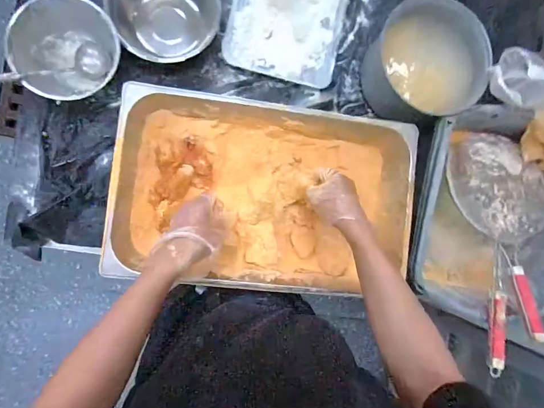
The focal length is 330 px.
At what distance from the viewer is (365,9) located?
2.469ft

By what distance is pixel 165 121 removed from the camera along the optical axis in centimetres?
62.4

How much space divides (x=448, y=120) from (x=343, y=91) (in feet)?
0.756

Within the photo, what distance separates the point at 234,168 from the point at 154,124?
175 millimetres

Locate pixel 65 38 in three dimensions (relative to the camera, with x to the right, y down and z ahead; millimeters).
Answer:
(-416, -334, 642)

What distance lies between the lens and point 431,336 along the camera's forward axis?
0.445m

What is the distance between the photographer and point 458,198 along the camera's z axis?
0.654 metres

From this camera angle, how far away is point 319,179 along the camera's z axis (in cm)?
60.1

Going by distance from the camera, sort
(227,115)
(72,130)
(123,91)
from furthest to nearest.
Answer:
(72,130) > (227,115) > (123,91)

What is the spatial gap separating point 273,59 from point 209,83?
0.498ft

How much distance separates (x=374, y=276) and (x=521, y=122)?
0.436 meters

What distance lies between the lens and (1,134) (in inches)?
23.55

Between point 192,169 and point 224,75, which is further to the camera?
point 224,75

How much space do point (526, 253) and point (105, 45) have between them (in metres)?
0.986

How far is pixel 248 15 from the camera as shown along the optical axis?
70.2 centimetres

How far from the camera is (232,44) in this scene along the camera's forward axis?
0.690 metres

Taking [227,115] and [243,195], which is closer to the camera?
[227,115]

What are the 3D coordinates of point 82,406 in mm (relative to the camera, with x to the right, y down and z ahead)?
(-201, 214, 343)

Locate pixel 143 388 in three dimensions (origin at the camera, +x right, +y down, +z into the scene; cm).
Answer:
(-15.3, 22.0, 38.7)

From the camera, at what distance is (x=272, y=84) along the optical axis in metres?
0.720

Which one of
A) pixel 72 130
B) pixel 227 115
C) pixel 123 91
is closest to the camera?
pixel 123 91

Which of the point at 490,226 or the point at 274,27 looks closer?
the point at 490,226

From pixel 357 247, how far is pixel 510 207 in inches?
13.06
